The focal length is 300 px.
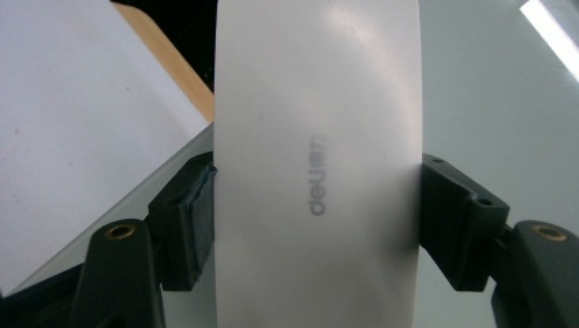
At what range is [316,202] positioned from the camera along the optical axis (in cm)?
9.1

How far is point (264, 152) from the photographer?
9.1cm

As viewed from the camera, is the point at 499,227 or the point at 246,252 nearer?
the point at 499,227

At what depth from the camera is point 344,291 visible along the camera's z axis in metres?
0.092

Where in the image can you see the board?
[493,103]

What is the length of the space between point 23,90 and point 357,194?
0.271m

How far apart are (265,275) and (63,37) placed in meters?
0.329

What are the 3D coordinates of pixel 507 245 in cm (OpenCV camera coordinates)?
(5.1, 1.9, 6.9)

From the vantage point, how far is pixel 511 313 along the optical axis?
65 mm

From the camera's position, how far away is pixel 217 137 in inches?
3.59

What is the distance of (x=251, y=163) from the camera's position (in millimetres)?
91

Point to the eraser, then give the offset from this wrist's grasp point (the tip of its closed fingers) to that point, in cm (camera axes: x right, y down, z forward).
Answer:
(317, 170), offset (0.0, -0.7, -2.1)

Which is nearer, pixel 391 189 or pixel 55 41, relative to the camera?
pixel 391 189

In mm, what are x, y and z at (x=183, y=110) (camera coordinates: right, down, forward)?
(-129, -68, 364)

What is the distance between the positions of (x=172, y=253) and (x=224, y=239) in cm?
2.1

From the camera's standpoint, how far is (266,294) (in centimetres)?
9.3

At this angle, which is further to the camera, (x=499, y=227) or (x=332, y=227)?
(x=332, y=227)

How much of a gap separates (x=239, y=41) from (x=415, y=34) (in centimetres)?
5.6

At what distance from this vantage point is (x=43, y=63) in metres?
0.253
